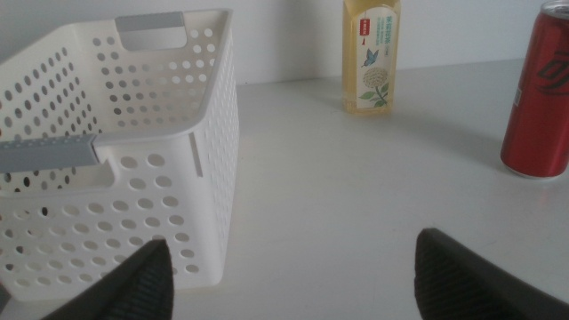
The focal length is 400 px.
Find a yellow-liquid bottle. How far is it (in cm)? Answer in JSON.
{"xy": [372, 16], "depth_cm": 44.2}
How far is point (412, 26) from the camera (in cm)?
59.4
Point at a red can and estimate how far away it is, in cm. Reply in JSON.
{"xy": [536, 140], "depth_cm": 34.9}
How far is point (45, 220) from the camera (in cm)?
25.0
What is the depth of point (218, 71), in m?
0.29
